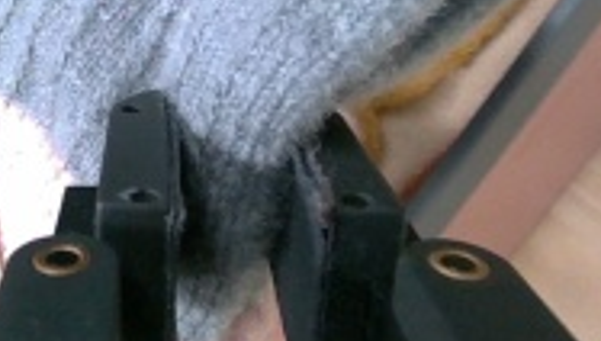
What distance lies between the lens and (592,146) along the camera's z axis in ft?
0.791

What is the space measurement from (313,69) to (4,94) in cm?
7.9

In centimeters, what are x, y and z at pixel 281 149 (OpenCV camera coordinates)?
(-0.3, -0.3, 8.9)

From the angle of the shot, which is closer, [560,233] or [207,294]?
[207,294]

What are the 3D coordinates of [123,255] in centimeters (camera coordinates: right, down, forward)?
(-1.8, 0.9, 7.2)

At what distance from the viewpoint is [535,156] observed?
0.672 ft

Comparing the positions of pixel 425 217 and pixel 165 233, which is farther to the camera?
pixel 425 217

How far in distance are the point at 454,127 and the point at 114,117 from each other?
0.100 m

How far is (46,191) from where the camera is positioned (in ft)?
0.443

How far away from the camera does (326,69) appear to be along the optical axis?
8.7 cm

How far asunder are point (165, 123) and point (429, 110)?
9.1 centimetres

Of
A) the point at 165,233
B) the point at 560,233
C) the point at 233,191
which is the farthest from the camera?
the point at 560,233

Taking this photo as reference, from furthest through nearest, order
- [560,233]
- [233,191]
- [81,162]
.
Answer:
[560,233]
[81,162]
[233,191]

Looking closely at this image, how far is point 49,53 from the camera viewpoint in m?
0.130

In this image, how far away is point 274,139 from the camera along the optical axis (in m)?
0.089

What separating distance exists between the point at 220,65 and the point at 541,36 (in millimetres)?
101

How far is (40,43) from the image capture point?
0.131 meters

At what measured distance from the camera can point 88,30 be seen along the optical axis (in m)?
0.115

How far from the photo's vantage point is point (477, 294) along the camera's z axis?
0.228ft

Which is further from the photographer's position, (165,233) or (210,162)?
(210,162)

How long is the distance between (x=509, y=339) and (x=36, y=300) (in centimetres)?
4.0

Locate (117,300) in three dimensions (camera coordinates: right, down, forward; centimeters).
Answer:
(-1.6, 1.2, 6.2)

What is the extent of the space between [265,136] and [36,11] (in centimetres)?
6.8
